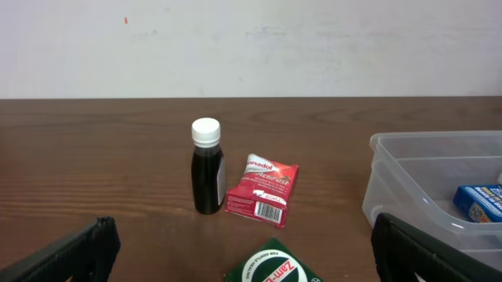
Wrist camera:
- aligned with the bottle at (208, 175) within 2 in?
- nope
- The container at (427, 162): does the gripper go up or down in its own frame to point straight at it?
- The gripper should go down.
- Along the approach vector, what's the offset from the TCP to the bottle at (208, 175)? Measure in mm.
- Around 171 mm forward.
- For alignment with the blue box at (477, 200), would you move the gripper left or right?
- Pretty sure it's right.
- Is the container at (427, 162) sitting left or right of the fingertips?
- right
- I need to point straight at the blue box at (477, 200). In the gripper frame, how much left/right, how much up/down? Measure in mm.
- Go 273 mm right and 130 mm down.
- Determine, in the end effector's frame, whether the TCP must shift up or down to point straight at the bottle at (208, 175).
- It's down.
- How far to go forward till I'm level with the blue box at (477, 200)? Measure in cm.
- Approx. 16.9 cm.
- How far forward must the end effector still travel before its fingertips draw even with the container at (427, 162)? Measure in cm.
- 20.0 cm along the approach axis.
